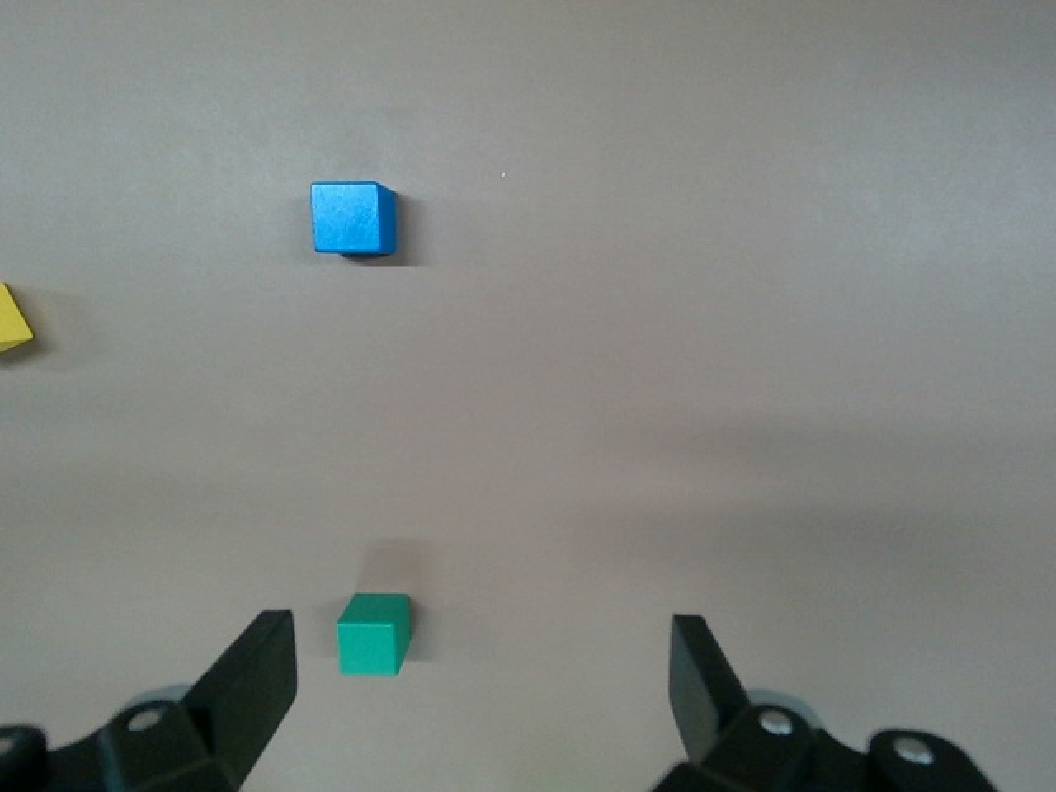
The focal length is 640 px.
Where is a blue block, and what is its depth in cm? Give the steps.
Position in the image: (353, 213)
Edge pixels: (314, 218), (396, 218)
Size in pixels = 396 - 314 = 82 px
Real size ≈ 6.1 cm
Depth = focal length · real size / size in pixels = 640 · 6.1 / 82 = 47.6 cm
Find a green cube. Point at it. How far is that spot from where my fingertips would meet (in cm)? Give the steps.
Where the fingertips would meet: at (490, 631), depth ≈ 16.4 cm
Green cube: at (375, 619), depth ≈ 53.1 cm
Forward = object depth - fingertip depth = 53.1 - 16.4 = 36.7 cm
Right of the fingertips ≈ -12.0 cm
Down from the fingertips ≈ 12.5 cm
Total distance = √(forward² + right² + down²) = √(36.7² + (-12.0)² + 12.5²) = 40.6 cm
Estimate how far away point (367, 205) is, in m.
0.452
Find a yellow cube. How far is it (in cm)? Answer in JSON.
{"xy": [17, 330], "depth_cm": 51.4}
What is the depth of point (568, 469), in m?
0.542
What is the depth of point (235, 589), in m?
0.573
